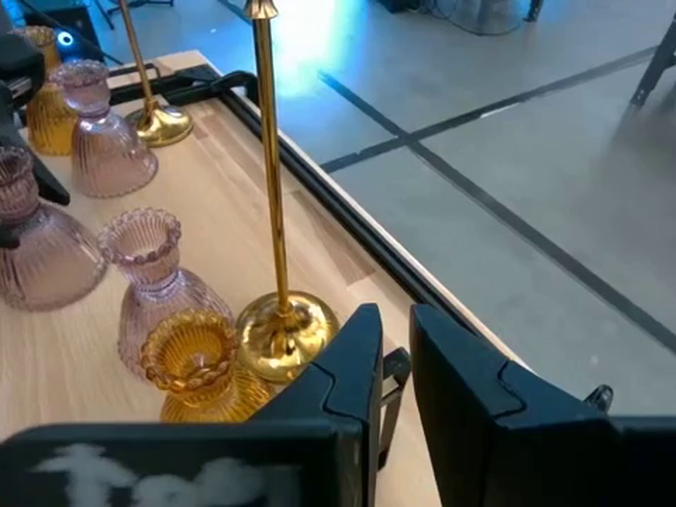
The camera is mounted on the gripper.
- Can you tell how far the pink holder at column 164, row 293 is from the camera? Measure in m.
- Close to 0.249 meters.
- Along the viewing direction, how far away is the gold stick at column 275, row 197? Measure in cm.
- Looks like 21.2 centimeters.
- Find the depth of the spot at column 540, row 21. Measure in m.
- It's 3.416 meters away.
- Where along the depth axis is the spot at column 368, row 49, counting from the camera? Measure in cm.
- The depth is 297.2 centimeters.
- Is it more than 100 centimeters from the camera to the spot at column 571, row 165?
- yes
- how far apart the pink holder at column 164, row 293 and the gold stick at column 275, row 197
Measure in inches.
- About 3.5 inches.
